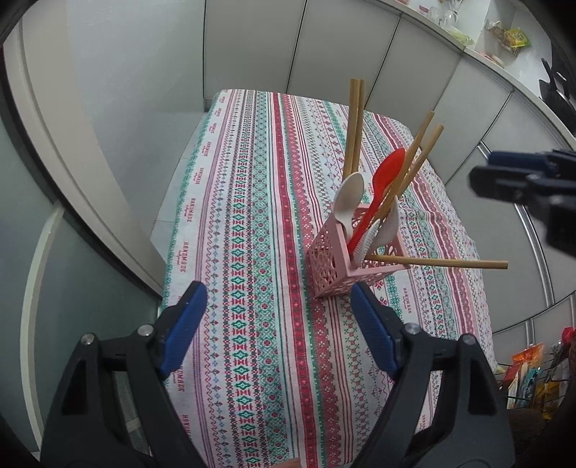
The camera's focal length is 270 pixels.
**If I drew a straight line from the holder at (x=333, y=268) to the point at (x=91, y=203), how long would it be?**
About 0.265 meters

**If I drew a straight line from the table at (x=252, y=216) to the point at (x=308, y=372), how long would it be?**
About 0.218 meters

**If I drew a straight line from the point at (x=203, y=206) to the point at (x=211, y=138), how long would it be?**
About 0.171 meters

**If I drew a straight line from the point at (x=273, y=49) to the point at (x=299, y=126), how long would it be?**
About 0.575 meters

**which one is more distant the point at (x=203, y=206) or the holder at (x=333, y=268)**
The point at (x=203, y=206)

